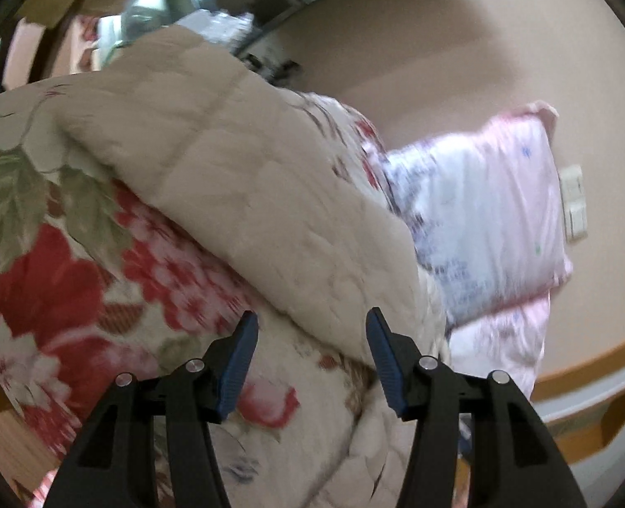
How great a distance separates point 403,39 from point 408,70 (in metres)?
0.090

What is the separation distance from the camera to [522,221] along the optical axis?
0.378 meters

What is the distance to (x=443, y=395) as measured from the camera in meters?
0.056

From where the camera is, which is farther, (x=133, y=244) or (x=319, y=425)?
(x=319, y=425)

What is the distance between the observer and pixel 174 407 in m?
0.053

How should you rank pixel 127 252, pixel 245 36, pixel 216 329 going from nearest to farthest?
pixel 127 252 → pixel 216 329 → pixel 245 36

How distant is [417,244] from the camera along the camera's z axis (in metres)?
0.455

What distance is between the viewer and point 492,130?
36.7 centimetres

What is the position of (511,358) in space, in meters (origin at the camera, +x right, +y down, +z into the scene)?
(0.522, 0.278, 0.478)

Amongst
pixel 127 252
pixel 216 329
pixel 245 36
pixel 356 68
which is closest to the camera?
pixel 127 252

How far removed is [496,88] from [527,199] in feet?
0.896

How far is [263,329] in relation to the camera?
13.4 centimetres

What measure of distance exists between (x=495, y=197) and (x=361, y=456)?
1.526 ft

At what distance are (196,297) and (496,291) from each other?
556 mm

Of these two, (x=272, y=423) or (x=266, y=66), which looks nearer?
(x=272, y=423)

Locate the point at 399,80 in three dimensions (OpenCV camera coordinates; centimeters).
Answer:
(20.5, -40.9, 47.7)

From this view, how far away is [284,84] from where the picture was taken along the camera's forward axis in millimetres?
560

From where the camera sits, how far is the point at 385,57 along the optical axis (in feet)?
1.515

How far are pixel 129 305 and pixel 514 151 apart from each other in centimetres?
57.8

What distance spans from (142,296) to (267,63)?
643 mm

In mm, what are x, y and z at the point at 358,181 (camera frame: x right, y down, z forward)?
(60, -94, 320)

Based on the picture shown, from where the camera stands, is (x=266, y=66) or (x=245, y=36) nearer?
(x=245, y=36)

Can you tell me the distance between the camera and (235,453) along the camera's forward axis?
0.093 meters
